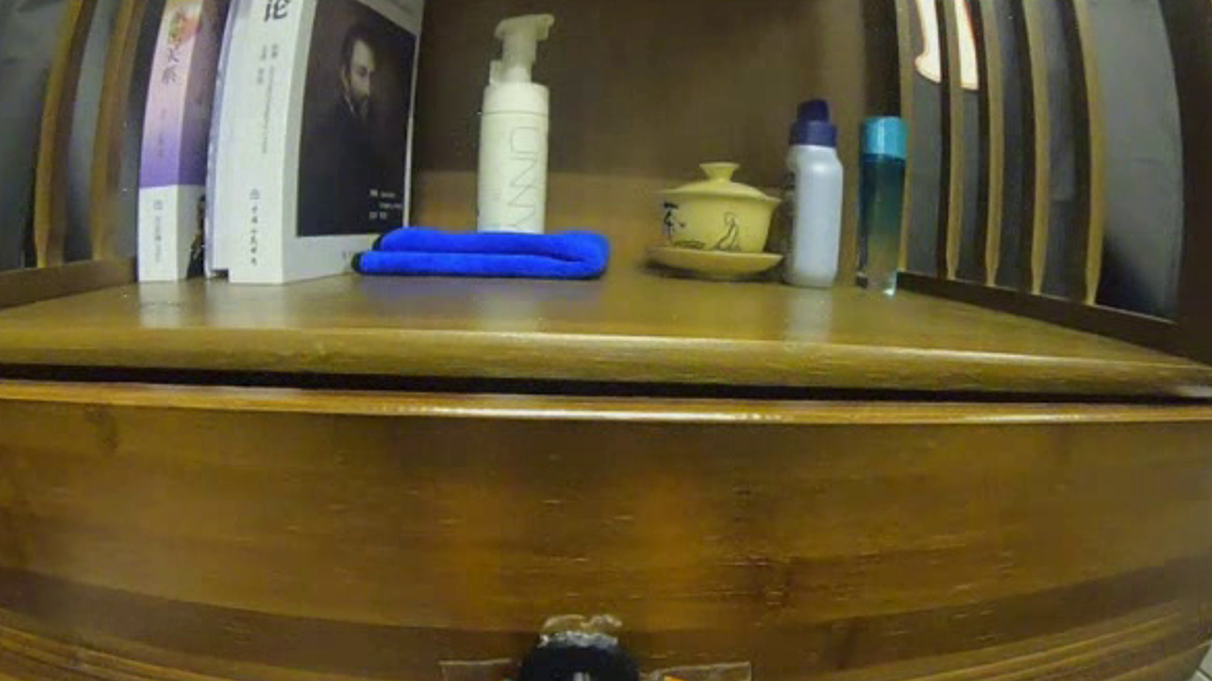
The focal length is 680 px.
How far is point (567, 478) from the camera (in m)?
0.149
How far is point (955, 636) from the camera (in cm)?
17.0
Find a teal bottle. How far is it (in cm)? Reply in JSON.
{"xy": [883, 200], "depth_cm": 42.0}
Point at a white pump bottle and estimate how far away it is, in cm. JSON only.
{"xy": [511, 131], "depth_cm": 38.8}
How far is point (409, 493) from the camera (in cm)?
14.8
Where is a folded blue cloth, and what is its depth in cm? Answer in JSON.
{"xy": [484, 252], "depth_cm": 37.1}
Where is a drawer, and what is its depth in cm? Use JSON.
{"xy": [569, 549], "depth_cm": 15.4}
